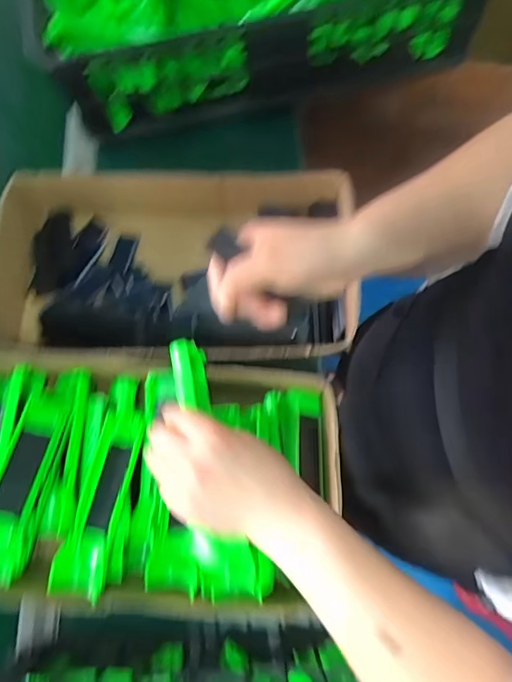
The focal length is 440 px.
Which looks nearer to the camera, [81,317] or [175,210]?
[81,317]

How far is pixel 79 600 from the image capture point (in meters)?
0.408

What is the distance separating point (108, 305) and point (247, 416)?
22.9 centimetres

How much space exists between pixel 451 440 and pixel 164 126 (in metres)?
0.577

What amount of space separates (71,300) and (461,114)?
66.4 centimetres

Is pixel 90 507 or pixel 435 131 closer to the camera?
pixel 90 507

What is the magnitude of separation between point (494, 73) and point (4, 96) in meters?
1.116

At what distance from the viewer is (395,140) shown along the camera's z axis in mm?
732

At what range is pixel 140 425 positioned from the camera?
446 millimetres

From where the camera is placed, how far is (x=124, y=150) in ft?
2.142

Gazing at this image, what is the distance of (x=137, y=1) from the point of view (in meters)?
0.522

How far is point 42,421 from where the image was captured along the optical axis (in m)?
0.466

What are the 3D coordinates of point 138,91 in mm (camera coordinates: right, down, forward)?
(-155, -331, 578)

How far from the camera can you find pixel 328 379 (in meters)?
0.452

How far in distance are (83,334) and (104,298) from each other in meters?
0.052

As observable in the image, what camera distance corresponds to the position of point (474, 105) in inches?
27.07

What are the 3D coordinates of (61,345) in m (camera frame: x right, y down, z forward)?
(-0.219, 0.005, 0.497)

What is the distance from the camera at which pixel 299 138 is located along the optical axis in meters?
0.709

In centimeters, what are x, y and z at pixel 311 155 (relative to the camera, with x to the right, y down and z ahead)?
(9.4, -31.6, 74.0)

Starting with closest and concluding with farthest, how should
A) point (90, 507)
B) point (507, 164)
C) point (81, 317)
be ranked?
point (507, 164)
point (90, 507)
point (81, 317)

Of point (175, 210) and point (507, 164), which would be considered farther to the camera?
point (175, 210)

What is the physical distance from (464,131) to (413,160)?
0.289 feet

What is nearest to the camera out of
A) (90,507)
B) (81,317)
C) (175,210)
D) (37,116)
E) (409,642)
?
(409,642)
